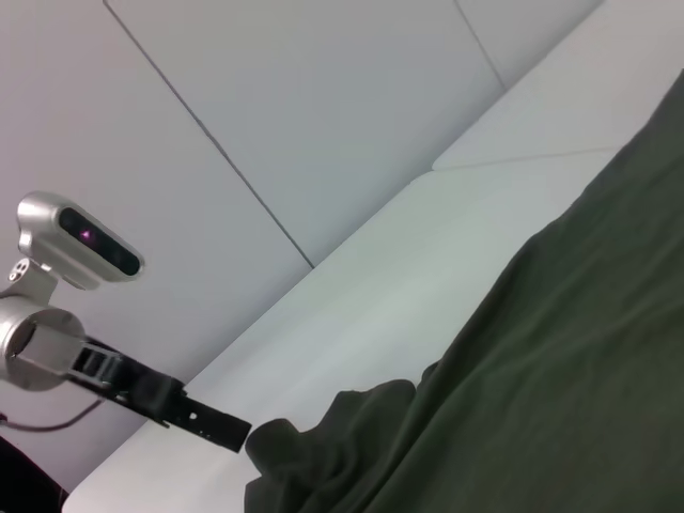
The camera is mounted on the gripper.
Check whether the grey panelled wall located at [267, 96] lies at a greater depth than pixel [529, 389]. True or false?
True.

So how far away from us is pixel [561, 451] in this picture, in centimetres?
~33 centimetres.

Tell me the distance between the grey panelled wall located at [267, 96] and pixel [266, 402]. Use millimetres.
~394 millimetres.

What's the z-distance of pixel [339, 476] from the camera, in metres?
~0.41 metres.

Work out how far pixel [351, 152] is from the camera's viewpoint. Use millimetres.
~856 millimetres.

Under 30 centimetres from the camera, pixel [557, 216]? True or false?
False.

